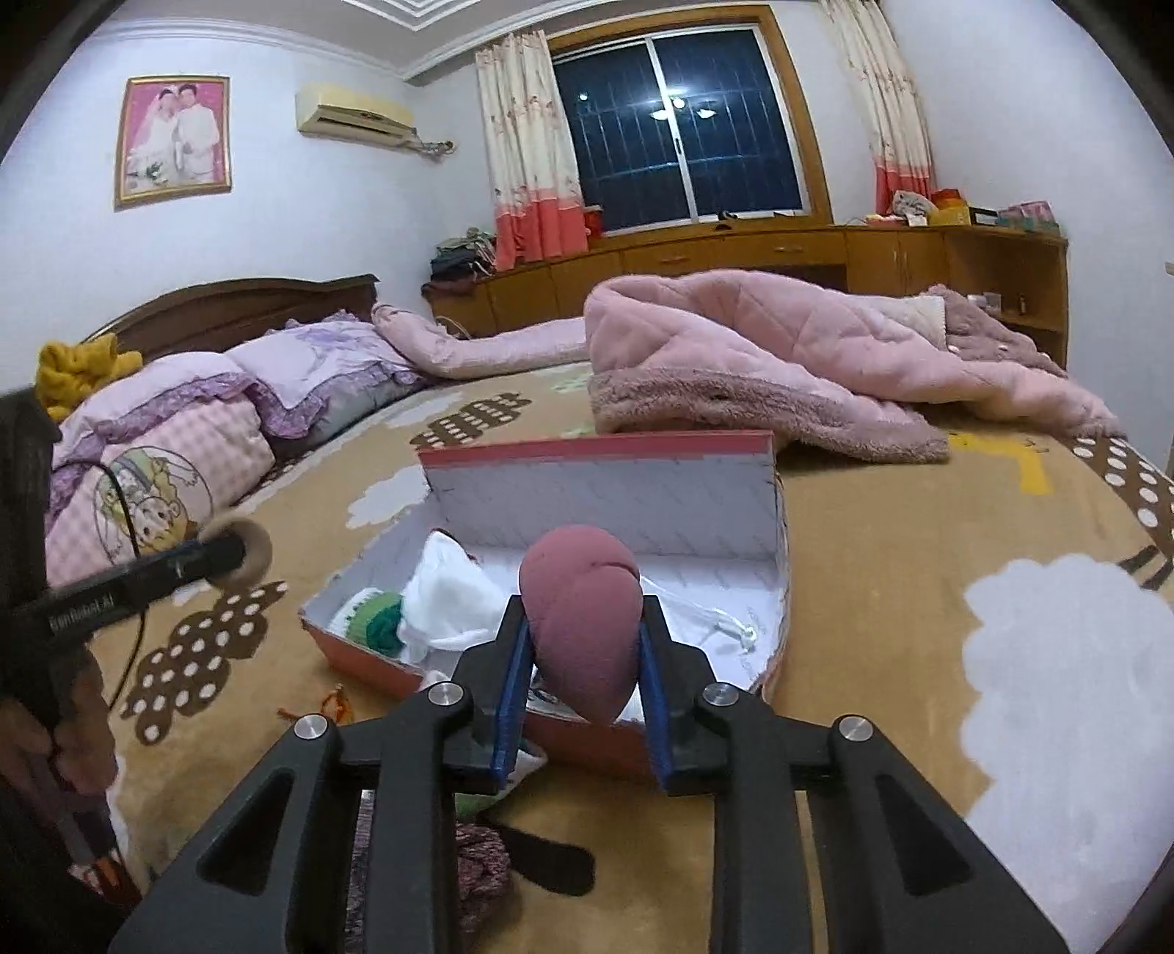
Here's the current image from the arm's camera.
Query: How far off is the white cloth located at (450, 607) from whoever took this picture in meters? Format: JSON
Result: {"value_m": 0.241}
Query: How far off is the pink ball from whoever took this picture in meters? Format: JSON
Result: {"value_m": 0.108}
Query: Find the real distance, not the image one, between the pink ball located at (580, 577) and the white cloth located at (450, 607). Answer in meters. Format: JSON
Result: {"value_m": 0.159}
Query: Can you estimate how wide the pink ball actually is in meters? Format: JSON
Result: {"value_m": 0.027}
